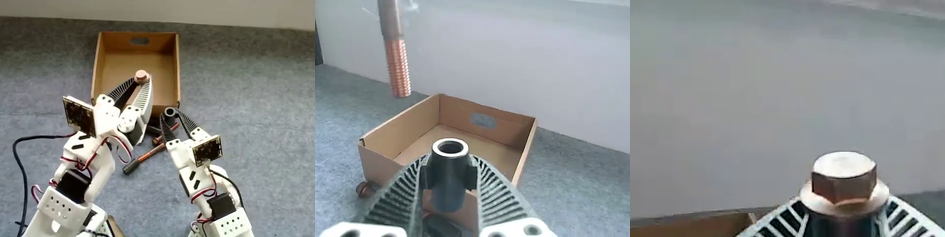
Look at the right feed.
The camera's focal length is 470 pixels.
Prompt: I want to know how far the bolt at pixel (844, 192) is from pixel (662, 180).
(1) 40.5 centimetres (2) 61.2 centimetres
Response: 1

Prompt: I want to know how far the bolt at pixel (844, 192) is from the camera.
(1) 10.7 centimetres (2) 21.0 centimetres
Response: 1

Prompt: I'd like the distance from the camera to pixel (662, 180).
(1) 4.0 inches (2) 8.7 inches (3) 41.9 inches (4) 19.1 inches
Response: 4

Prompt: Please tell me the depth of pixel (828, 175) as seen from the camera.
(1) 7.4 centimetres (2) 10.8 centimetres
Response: 2

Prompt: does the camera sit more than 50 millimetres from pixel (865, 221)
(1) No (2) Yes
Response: 2

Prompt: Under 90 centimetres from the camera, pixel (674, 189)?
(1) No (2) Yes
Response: 2

